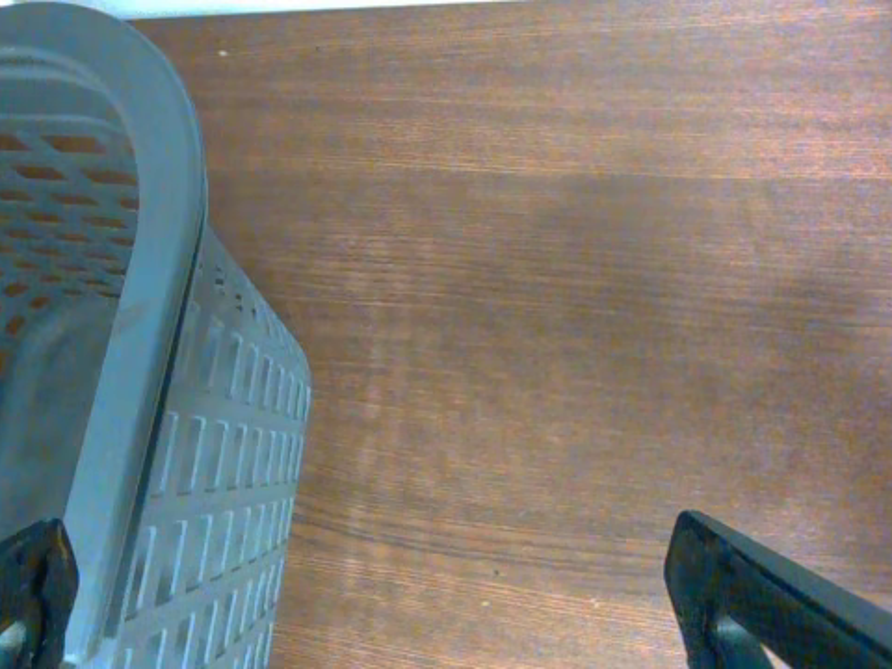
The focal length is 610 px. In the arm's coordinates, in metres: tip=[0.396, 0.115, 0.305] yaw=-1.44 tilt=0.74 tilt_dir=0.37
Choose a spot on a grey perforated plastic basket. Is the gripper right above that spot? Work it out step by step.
Grey perforated plastic basket: pixel (45, 365)
Going straight down, the gripper lands at: (475, 508)
Offset right in the image ≈ -0.316 m
Offset up in the image ≈ 0.099 m
Image right, in the arm's axes = (cos(yaw), sin(yaw)) = (cos(-1.44), sin(-1.44)) = (0.130, -0.991)
Image up, in the arm's axes = (-sin(yaw), cos(yaw)) = (0.991, 0.130)
Move = offset right × image right + offset up × image up = -0.316 × (0.130, -0.991) + 0.099 × (0.991, 0.130) = (0.057, 0.326) m
Goal = tip + move = (0.396, 0.115) + (0.057, 0.326) = (0.453, 0.441) m
Distance to move = √(0.057² + 0.326²) = 0.331 m
Lined up (within 0.02 m)? 0.331 ≥ 0.02, so no
